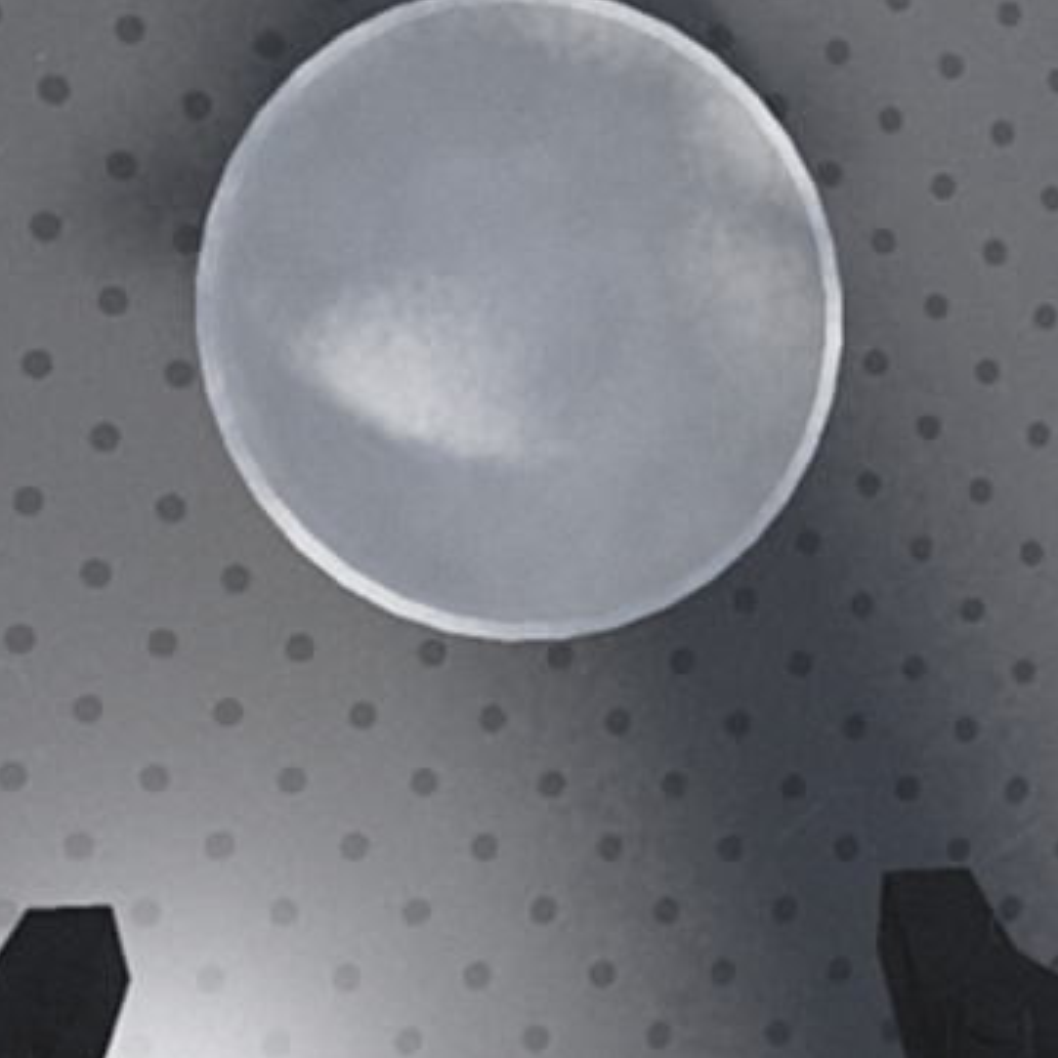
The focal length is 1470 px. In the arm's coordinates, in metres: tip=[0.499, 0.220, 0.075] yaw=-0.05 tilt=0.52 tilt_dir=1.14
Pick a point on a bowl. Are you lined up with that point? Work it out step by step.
Bowl: pixel (517, 312)
Where the gripper would land: (379, 673)
Gap right in the picture ≈ 0.033 m
Gap up in the picture ≈ 0.077 m
Picture right, in the arm's axes = (cos(yaw), sin(yaw)) = (cos(-0.05), sin(-0.05)) = (0.999, -0.050)
Picture up, in the arm's axes = (-sin(yaw), cos(yaw)) = (0.050, 0.999)
Move = gap right × picture right + gap up × picture up = 0.033 × (0.999, -0.050) + 0.077 × (0.050, 0.999) = (0.037, 0.075) m
Target = tip + move = (0.499, 0.220) + (0.037, 0.075) = (0.536, 0.295) m
Distance to move = √(0.037² + 0.075²) = 0.084 m
Lined up (within 0.02 m)? 0.084 ≥ 0.02, so no
